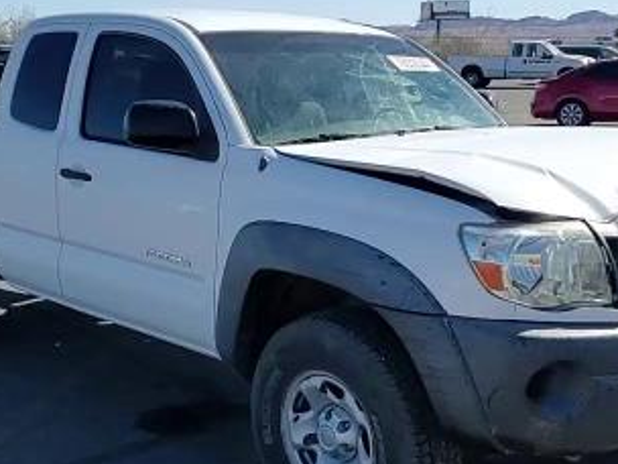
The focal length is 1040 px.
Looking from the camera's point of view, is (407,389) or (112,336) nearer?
(407,389)

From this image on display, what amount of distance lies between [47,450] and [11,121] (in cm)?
176

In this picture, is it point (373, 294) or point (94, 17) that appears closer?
point (373, 294)

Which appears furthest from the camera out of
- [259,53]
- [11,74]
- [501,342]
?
[11,74]

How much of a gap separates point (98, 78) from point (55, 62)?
1.28 feet

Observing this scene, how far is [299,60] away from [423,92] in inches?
27.8

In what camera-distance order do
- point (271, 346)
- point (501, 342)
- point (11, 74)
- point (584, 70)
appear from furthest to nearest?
point (584, 70)
point (11, 74)
point (271, 346)
point (501, 342)

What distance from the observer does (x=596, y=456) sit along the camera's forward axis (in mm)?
4587

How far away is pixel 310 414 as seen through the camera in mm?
3887

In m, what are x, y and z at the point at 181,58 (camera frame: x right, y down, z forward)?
(-0.55, -0.75, 4.57)

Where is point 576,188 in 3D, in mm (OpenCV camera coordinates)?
(922, -150, 3597)

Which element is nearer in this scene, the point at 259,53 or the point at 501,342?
the point at 501,342

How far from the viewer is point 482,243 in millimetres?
3341

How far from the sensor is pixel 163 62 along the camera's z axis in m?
4.69

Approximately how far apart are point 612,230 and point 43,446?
281 centimetres

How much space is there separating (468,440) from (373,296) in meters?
0.57

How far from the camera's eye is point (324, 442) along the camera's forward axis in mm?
3861

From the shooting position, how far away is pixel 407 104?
16.3 ft

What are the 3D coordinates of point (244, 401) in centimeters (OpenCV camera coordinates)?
(-34, 89, 544)

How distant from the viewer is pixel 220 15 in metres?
5.04

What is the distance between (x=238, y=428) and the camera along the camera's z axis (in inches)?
199

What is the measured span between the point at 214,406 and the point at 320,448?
1573 millimetres

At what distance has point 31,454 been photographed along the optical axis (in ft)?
15.5
